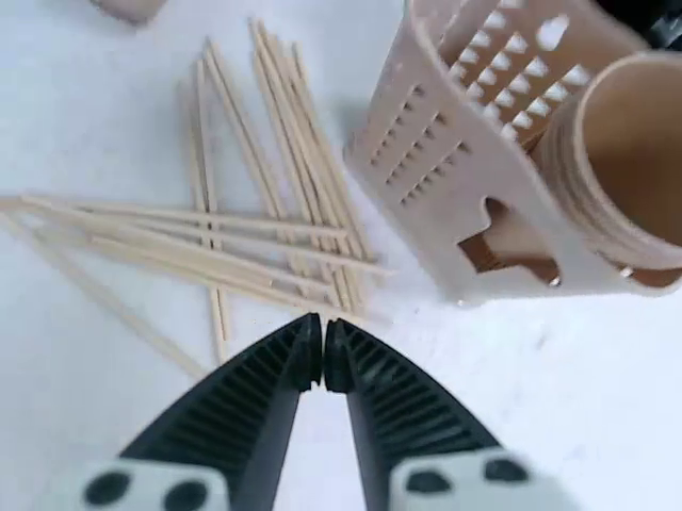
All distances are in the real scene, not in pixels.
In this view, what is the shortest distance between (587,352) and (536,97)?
6.89 inches

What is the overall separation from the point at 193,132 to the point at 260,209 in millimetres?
62

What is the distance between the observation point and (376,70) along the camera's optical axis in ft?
1.068

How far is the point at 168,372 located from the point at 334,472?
115 millimetres

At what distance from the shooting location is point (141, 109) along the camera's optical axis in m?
0.295

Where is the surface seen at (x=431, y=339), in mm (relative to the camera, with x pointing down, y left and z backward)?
(53, -52, -309)

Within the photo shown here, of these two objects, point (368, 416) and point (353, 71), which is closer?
point (368, 416)

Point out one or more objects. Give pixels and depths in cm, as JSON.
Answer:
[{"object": "chopsticks", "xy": [293, 176], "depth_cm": 30.4}]

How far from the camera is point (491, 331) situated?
0.316 meters

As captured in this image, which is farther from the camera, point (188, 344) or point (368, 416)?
point (188, 344)

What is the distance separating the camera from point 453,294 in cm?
31.4

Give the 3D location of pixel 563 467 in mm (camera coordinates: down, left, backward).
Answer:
(138, -138, -314)

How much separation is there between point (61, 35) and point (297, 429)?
279 mm

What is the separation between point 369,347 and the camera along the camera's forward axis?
0.117 m

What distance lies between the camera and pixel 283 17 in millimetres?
320

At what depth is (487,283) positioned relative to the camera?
266 mm

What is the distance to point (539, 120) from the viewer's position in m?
0.271
